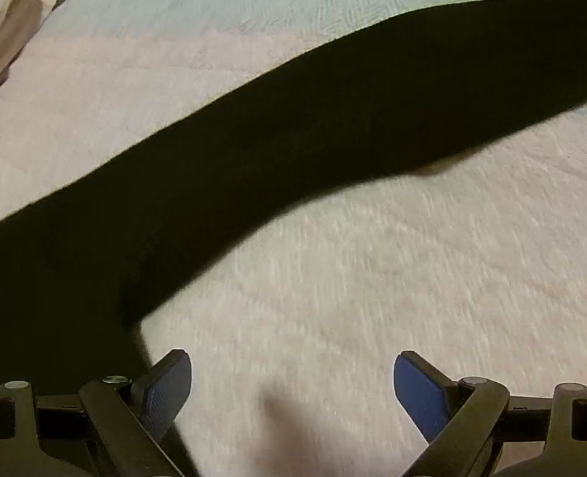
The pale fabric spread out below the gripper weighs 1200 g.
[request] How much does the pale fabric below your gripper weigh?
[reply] The pale fabric weighs 1200 g.
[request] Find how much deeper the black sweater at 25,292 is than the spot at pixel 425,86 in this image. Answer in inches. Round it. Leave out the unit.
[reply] 3
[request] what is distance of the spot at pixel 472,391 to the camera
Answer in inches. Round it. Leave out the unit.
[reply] 4
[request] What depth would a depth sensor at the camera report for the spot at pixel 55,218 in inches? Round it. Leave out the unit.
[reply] 13
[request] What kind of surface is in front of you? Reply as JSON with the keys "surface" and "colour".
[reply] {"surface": "soft fabric, like a bedspread or blanket", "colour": "pale cream"}
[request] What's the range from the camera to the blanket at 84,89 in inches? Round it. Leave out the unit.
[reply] 16
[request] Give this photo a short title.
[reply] Dark garment on pale fabric
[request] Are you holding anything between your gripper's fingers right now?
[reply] No, nothing's held.
